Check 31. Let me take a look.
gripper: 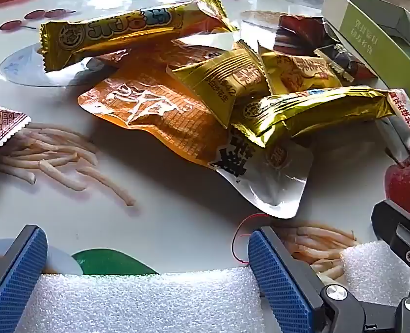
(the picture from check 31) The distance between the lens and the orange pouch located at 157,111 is 0.149 m.
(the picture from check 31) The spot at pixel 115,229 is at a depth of 0.121 m.
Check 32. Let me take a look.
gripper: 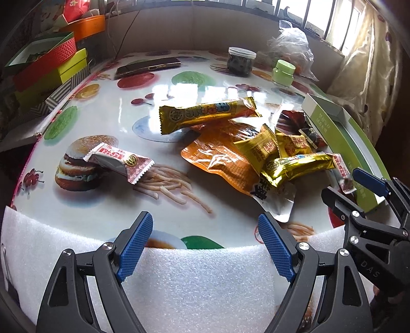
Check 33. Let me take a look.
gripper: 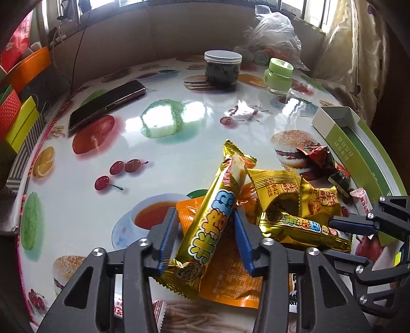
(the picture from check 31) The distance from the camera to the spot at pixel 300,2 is 0.305 m.
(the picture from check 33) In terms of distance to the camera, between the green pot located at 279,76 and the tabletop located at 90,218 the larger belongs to the green pot.
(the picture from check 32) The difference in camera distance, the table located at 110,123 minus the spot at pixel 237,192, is 0.041 m.
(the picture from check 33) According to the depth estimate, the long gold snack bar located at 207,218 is 0.103 m from the camera.
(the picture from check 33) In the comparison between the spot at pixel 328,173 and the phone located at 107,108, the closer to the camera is the spot at pixel 328,173.
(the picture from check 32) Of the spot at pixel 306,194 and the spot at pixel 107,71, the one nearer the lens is the spot at pixel 306,194.
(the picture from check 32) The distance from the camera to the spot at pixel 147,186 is 0.142 m.
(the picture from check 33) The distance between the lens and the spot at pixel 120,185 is 0.149 m.
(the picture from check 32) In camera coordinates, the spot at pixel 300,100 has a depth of 0.290 m.
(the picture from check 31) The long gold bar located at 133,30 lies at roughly 0.166 m from the camera.
